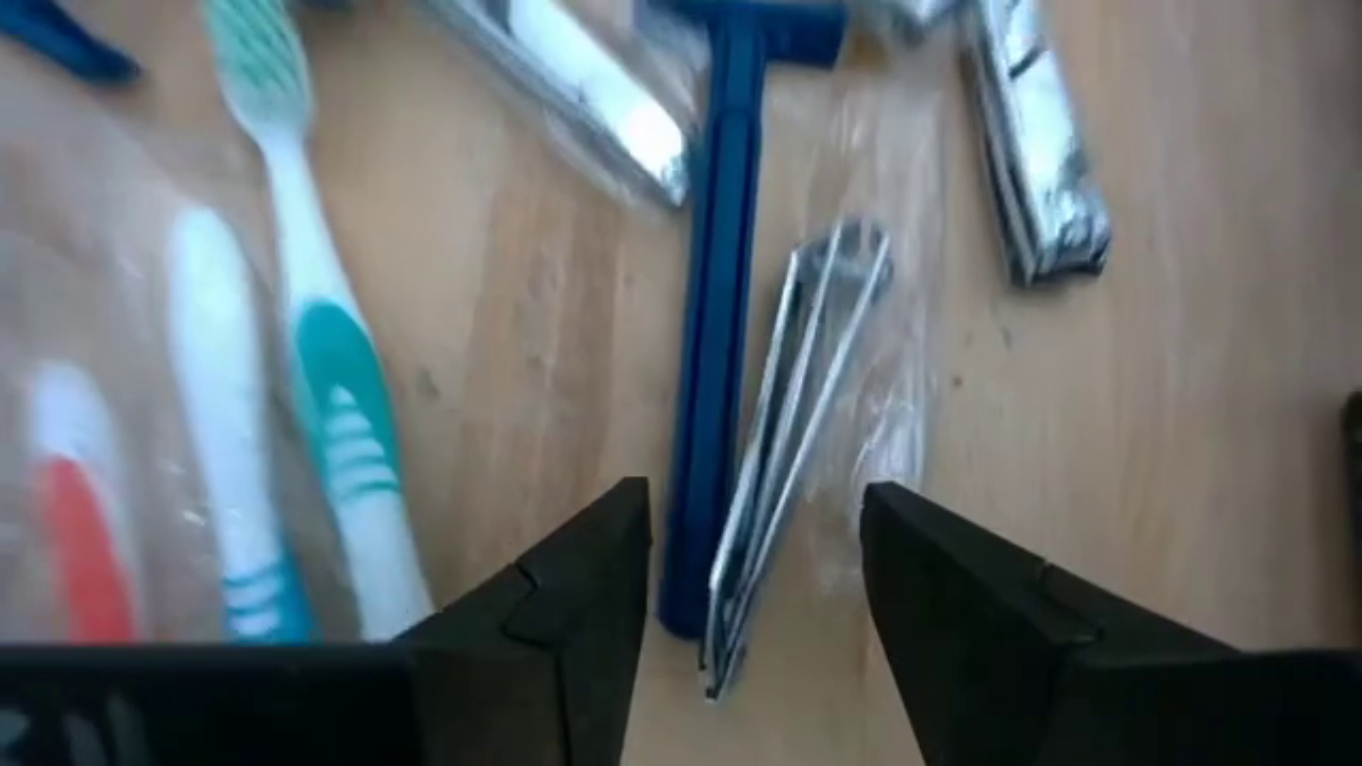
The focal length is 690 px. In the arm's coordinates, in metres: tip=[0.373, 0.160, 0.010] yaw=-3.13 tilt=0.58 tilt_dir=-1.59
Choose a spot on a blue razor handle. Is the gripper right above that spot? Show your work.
Blue razor handle: at (707, 364)
Spot straight below the gripper: (752, 504)
Error right in the image ≈ -0.008 m
Error up in the image ≈ 0.023 m
Image right, in the arm's axes = (cos(yaw), sin(yaw)) = (cos(-3.13), sin(-3.13)) = (-1.000, -0.012)
Image up, in the arm's axes = (-sin(yaw), cos(yaw)) = (0.012, -1.000)
Move = error right × image right + error up × image up = -0.008 × (-1.000, -0.012) + 0.023 × (0.012, -1.000) = (0.008, -0.023) m
Goal = tip + move = (0.373, 0.160) + (0.008, -0.023) = (0.381, 0.137) m
Distance to move = √(0.008² + (-0.023)²) = 0.024 m
Lined up (within 0.02 m)? 0.024 ≥ 0.02, so no
